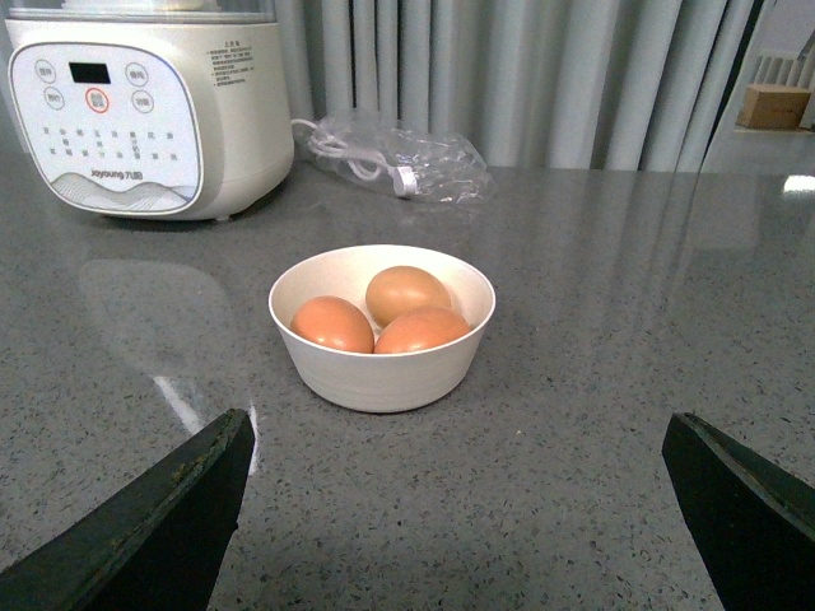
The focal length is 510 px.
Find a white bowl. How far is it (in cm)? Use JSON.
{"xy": [363, 382], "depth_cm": 23.3}
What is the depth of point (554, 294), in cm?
36.9
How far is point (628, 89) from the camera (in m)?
0.636
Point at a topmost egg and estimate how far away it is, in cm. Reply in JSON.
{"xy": [400, 289], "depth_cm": 28.8}
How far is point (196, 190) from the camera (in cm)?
42.0
